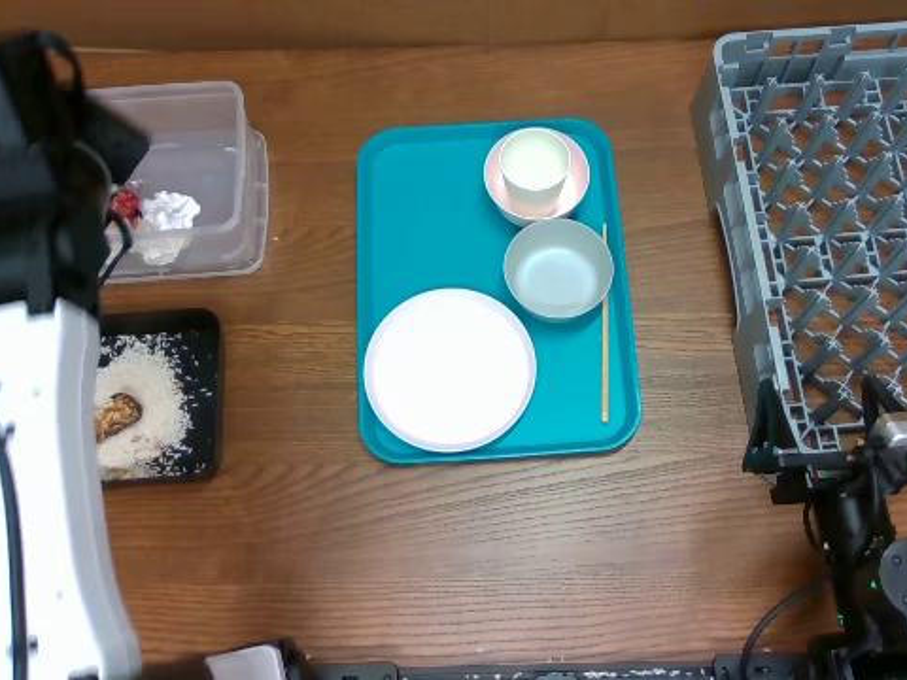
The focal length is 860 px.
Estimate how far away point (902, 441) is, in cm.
71.4
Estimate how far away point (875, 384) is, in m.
0.74
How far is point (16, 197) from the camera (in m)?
0.47
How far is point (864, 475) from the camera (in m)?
0.68
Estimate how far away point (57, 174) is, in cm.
47.3
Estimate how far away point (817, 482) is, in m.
0.68
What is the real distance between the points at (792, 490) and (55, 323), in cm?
54.1
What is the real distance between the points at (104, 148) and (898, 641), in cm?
64.3
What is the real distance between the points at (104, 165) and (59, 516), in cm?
27.0
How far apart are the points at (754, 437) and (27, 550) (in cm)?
55.3
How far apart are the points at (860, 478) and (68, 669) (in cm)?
56.3
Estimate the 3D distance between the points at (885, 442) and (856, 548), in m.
0.12
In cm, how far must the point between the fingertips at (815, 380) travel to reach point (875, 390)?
5.1
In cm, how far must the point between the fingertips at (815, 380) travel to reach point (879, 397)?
5.4
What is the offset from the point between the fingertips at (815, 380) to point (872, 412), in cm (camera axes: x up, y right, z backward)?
-2.8, 5.0, -0.2
